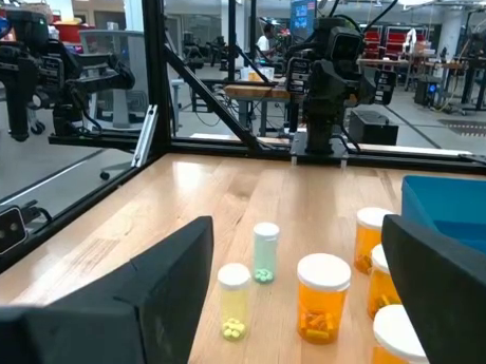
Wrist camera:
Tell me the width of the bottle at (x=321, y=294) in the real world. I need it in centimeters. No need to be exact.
About 4 centimeters across.

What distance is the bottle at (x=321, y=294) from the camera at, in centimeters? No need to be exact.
27 centimeters or so.

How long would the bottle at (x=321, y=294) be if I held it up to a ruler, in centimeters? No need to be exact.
Somewhere around 8 centimeters.

